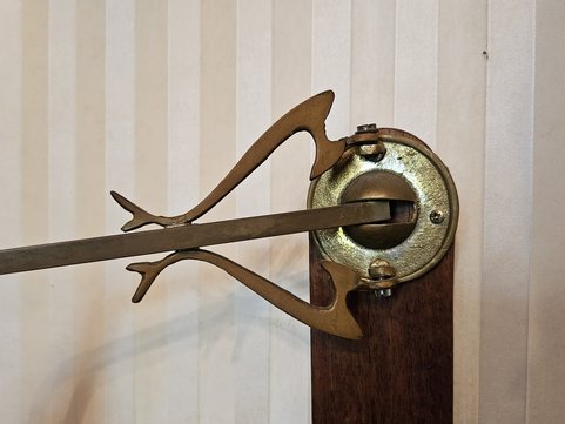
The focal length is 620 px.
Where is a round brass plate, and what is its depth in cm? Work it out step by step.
Pixel: (426, 207)
Edge pixels: (314, 239), (452, 182)
Apparent size = sqrt((452 - 314)**2 + (239 - 182)**2) = 149 px
Real size ~ 7.0 cm
Distance = focal length * real size / apparent size = 620 * 7.0 / 149 = 29.1 cm
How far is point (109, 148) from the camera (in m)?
0.35
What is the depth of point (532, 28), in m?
0.29
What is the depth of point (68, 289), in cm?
35.5
